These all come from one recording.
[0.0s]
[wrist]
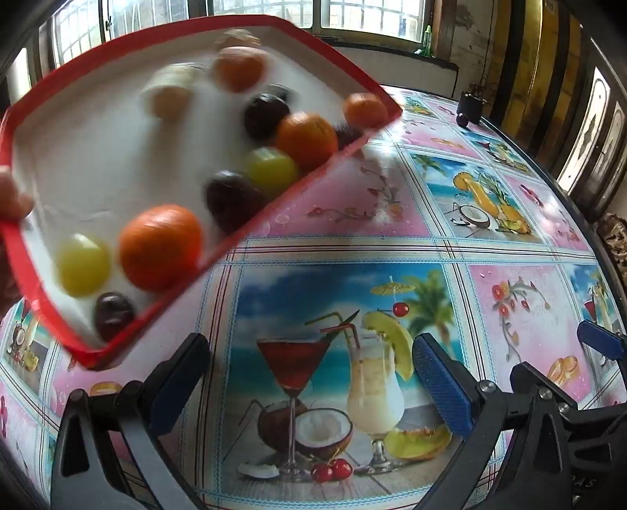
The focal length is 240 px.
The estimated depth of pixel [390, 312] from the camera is 12.1 centimeters.
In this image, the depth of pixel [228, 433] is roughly 8.3 centimeters.
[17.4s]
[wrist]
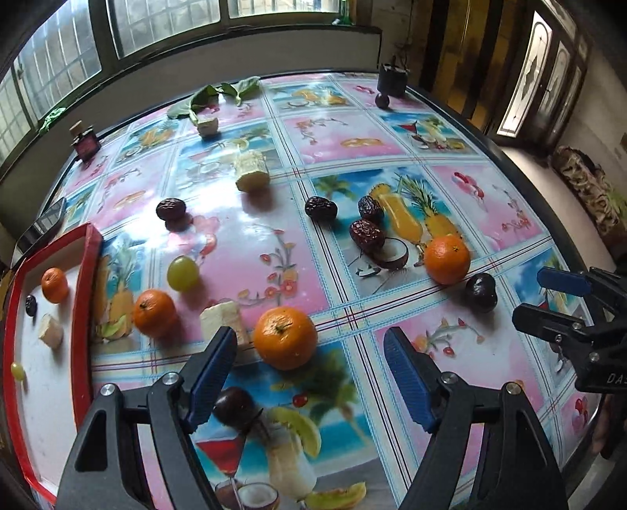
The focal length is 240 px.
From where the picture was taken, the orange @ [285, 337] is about 11.8 centimeters away.
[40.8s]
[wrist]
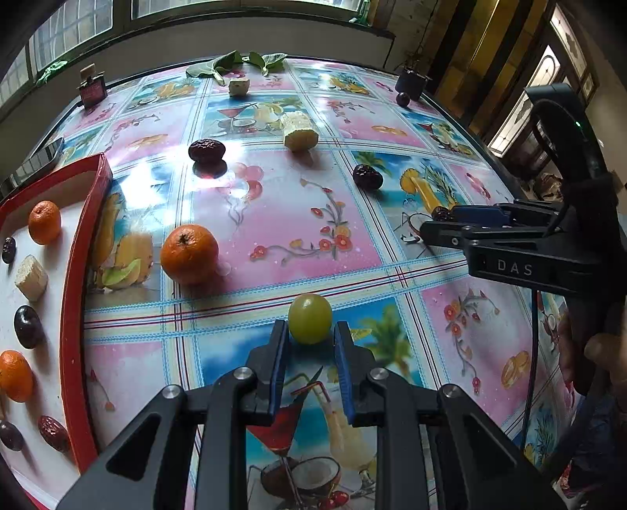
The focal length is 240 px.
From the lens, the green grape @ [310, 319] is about 11.3 centimeters away.
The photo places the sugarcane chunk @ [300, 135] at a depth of 18.1 centimeters.
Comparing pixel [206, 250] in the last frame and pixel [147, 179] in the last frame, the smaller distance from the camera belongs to pixel [206, 250] in the last frame.
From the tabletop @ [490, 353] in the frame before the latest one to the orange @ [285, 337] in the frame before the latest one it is 15.1 centimeters.
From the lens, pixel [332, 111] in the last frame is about 26.2 centimeters away.
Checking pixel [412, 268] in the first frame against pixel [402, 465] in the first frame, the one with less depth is pixel [402, 465] in the first frame.
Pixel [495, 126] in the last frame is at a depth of 150.4 centimeters.
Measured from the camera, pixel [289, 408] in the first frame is 9.2 centimeters away.
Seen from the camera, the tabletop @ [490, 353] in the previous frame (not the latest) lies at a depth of 13.5 centimeters.
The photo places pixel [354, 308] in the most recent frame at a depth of 14.1 centimeters.
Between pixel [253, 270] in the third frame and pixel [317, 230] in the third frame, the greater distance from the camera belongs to pixel [317, 230] in the third frame.
